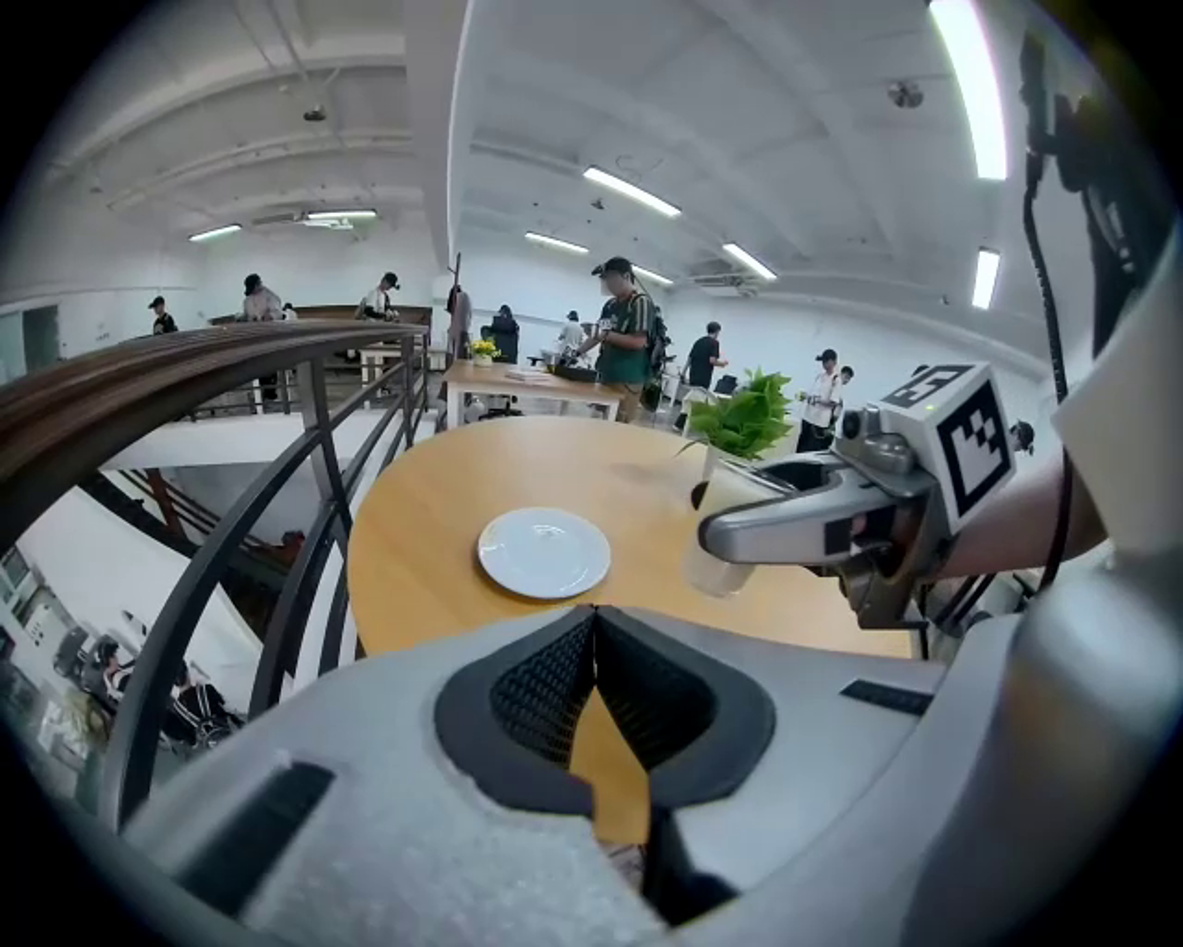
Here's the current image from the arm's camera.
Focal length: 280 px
narrower than 7.4 centimetres, the dish at [546, 550]? (Y/N) -> N
Give me the range from the camera to the cup at [718, 579]. No need to be exact. -> 15 centimetres
